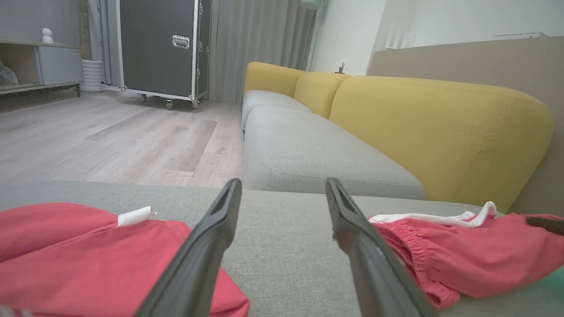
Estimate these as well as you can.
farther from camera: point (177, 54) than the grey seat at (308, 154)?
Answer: yes
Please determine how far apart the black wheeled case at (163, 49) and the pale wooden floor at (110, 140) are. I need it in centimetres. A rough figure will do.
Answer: 123 centimetres
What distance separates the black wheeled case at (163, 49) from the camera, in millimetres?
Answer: 2067 millimetres
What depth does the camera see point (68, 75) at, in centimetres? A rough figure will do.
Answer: 191 centimetres
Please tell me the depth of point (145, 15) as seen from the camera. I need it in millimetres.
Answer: 1926 millimetres
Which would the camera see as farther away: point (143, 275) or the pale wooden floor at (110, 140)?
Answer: the pale wooden floor at (110, 140)
